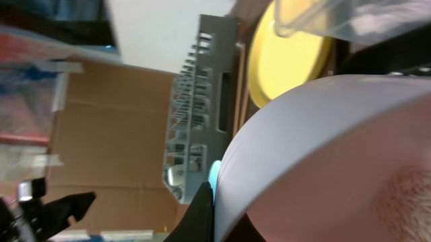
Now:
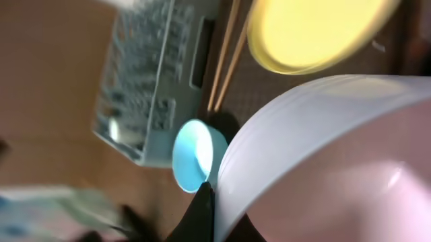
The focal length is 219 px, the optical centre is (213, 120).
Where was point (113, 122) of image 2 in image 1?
[170, 170]
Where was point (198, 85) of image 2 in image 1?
[223, 129]
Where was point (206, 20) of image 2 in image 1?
[224, 74]
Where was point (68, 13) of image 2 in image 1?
[140, 88]
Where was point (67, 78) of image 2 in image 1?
[143, 138]
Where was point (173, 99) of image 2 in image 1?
[204, 144]
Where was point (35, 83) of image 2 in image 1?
[121, 145]
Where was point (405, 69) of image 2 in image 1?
hidden
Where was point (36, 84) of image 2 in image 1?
[122, 145]
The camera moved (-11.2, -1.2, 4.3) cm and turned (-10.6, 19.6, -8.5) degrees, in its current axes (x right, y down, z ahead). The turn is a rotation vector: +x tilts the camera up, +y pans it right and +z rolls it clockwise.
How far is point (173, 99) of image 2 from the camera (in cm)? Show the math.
In image 1: (204, 144)
Lens distortion: small
Without the rotation = (204, 144) rotated by (10.6, -19.6, 8.5) degrees = (124, 96)
Parallax in x = 124 − 173 = -49 px
Pixels from centre = 124 − 213 = -89 px
Depth = (focal length × move right − pixels from centre × move ahead) / parallax = (219 × (-11.2) − (-89) × 4.3) / (-49) = (-2452.8 − (-382.7)) / (-49) = -2070.1 / (-49) = 42.2 cm
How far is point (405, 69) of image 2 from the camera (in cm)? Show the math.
In image 1: hidden, so can't triangulate
Estimated depth ≈ 20.0 cm
